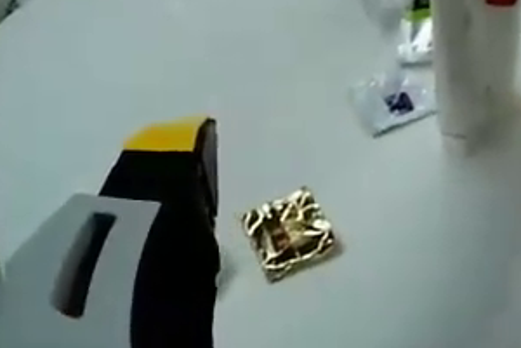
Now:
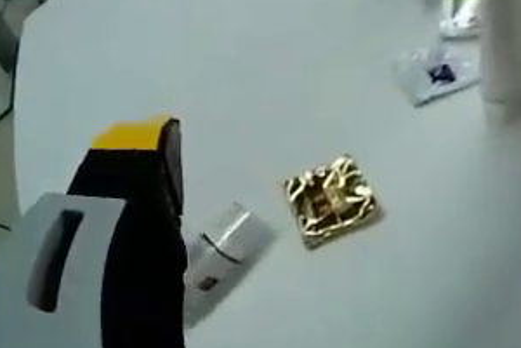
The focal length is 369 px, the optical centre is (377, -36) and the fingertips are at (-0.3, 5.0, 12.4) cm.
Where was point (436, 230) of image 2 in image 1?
[397, 264]
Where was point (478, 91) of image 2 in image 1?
[436, 123]
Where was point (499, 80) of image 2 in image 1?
[457, 115]
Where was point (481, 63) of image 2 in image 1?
[438, 95]
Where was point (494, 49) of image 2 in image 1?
[451, 83]
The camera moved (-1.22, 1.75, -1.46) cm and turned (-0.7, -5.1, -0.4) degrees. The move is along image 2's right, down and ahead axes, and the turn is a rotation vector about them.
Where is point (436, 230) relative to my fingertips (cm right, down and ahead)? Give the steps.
Same point in image 1: (397, 264)
Lens distortion: too large to triangulate
Depth by eye ≈ 20.0 cm
Right of the camera ≈ 4.0 cm
Down from the camera ≈ 18.0 cm
From the fingertips = (right, down, depth) - fingertips = (4.0, 18.0, 20.0) - (-0.3, 5.0, 12.4) = (4.3, 13.0, 7.6) cm
Between the fingers? no
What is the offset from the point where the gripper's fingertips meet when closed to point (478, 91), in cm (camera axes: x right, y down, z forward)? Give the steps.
Same point in image 1: (436, 123)
Lens distortion: too large to triangulate
Depth by eye ≈ 29.8 cm
Right of the camera ≈ 8.7 cm
Down from the camera ≈ 11.0 cm
From the fingertips = (right, down, depth) - fingertips = (8.7, 11.0, 29.8) - (-0.3, 5.0, 12.4) = (9.0, 6.0, 17.4) cm
Between the fingers? no
